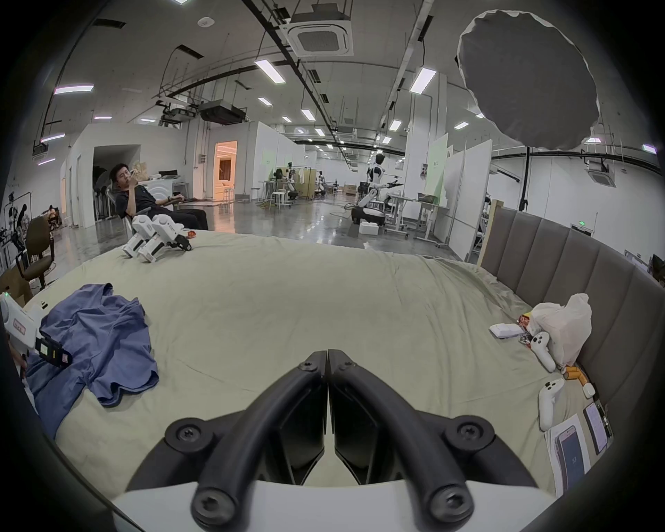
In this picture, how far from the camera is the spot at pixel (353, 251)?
90.6 centimetres.
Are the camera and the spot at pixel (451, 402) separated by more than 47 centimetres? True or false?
False.
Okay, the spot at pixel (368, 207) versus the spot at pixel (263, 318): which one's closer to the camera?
The spot at pixel (263, 318).
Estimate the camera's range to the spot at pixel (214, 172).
591.8 centimetres.
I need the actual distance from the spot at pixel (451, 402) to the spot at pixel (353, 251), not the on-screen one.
73.6 centimetres.
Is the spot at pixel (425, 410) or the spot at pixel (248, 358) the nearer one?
The spot at pixel (425, 410).
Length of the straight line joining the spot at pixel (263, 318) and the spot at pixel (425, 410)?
36.4 centimetres.
